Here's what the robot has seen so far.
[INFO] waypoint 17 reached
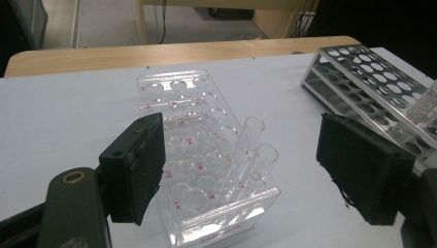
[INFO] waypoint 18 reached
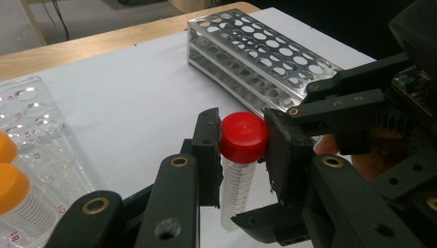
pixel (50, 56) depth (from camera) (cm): 37.6
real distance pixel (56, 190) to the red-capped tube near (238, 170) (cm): 12.5
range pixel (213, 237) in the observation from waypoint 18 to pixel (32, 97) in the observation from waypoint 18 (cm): 20.4
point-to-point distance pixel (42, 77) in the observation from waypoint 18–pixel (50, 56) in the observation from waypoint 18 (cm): 8.7
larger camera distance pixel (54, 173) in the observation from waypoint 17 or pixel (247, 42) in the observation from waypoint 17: pixel (247, 42) in the observation from waypoint 17
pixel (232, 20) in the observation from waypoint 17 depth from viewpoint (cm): 222.1
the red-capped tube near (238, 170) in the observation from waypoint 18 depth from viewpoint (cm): 10.6
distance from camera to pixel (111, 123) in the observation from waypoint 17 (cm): 27.2
